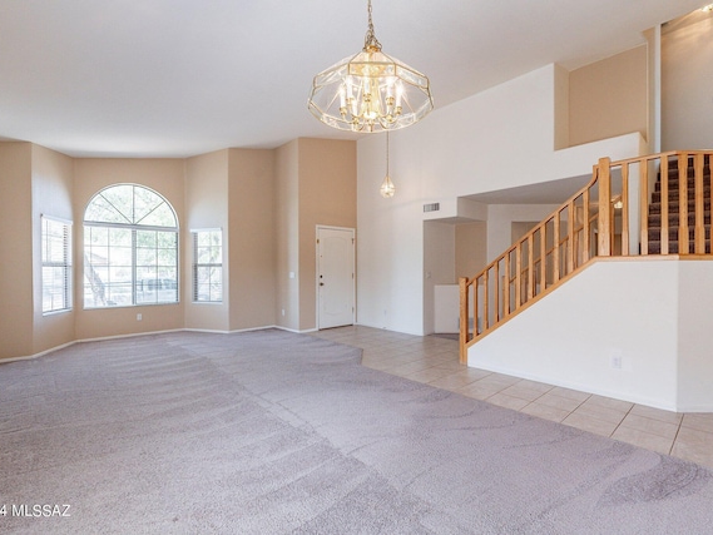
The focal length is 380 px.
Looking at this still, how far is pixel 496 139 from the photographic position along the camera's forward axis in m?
5.43

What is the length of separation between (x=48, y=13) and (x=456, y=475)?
456 cm

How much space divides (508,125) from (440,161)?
1226 mm

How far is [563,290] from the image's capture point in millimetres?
3950

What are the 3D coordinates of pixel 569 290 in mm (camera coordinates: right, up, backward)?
(2201, -233, -3904)

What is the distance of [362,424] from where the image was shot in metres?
3.09

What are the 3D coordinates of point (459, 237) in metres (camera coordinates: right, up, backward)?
(1.99, 0.58, -7.35)

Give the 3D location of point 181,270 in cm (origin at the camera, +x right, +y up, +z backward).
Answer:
(-347, -5, -761)

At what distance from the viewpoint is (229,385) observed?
4.17 m

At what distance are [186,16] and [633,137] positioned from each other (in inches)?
185

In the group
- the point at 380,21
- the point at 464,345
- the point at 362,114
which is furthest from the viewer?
the point at 464,345

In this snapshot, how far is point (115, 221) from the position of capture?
22.9 ft

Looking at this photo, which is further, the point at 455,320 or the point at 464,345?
the point at 455,320

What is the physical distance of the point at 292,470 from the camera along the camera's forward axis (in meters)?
2.42

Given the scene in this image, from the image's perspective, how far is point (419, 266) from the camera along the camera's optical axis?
6.64m

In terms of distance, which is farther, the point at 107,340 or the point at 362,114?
the point at 107,340

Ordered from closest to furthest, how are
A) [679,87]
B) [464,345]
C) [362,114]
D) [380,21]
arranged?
[362,114] < [380,21] < [464,345] < [679,87]

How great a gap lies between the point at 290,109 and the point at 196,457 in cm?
460

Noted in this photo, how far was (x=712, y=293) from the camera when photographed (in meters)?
3.24

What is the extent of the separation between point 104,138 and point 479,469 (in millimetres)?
6602

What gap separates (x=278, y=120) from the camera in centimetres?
594

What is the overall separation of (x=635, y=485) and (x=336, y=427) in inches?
77.5

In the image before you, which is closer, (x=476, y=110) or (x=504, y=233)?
(x=476, y=110)
